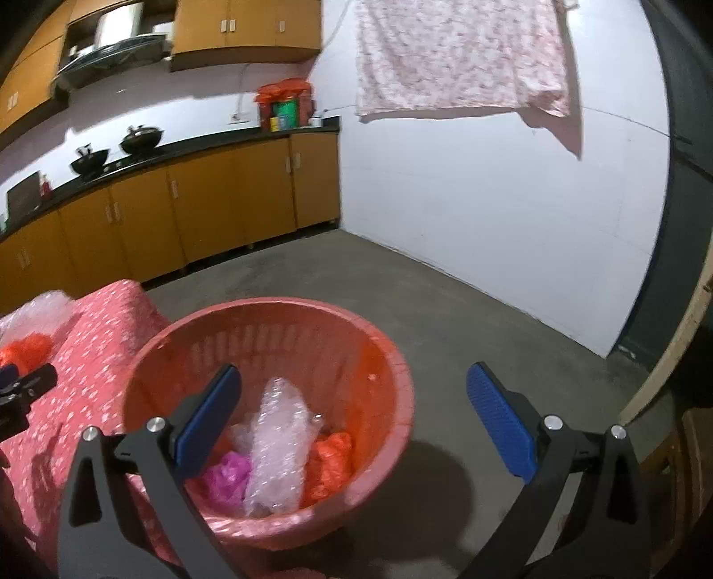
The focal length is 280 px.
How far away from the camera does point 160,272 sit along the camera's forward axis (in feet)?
4.457

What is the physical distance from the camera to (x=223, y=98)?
60.20 inches

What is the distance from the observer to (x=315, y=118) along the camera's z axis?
1717 millimetres

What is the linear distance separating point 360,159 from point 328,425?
162.4 cm

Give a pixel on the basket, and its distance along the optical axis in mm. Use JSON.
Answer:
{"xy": [276, 312], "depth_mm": 325}

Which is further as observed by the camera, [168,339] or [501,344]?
[501,344]

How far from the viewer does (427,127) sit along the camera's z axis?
1.138 meters

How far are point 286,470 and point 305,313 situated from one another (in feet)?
0.601

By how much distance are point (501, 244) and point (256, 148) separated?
1.452 m

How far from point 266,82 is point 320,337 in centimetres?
229.4

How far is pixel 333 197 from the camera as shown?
1.899 metres

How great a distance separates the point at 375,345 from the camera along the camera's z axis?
0.260m

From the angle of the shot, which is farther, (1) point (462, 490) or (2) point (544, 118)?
(2) point (544, 118)

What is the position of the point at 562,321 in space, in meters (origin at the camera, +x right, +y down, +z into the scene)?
(0.874, 0.131, 0.914)

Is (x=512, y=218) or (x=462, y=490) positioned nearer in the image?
(x=462, y=490)

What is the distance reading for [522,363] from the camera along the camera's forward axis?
0.815m

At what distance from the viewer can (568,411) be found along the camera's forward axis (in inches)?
23.70

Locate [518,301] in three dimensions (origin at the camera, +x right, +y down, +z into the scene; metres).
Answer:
(0.734, 0.049, 1.077)
